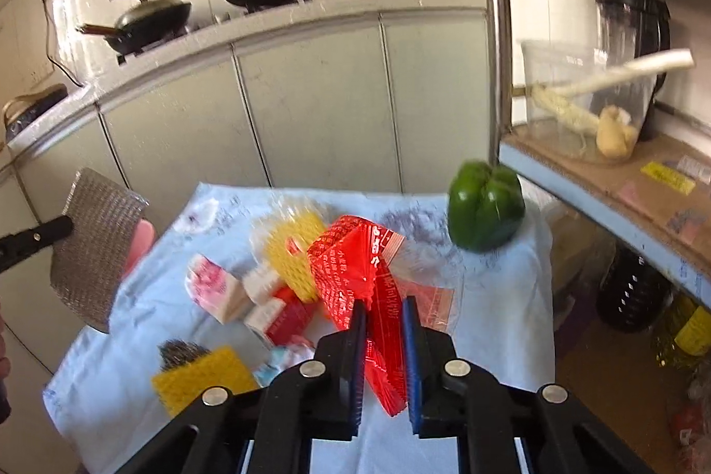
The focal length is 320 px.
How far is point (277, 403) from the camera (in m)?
0.061
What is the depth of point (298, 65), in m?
0.716
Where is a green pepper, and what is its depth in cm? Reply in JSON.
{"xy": [486, 205], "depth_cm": 27.8}
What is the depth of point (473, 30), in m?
0.845
